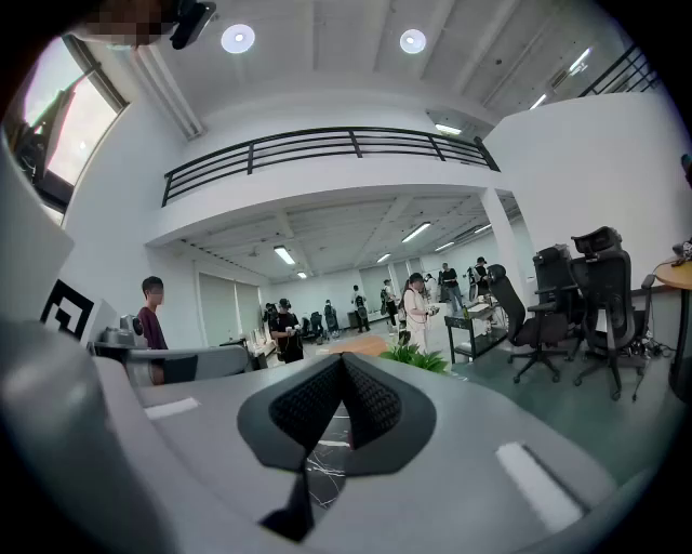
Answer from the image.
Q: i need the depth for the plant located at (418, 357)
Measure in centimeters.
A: 53.0 cm
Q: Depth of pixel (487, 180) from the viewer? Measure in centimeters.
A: 219.9 cm
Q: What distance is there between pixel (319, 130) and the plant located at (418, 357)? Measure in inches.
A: 120.5 in
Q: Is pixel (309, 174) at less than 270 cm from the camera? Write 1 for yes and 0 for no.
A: 1
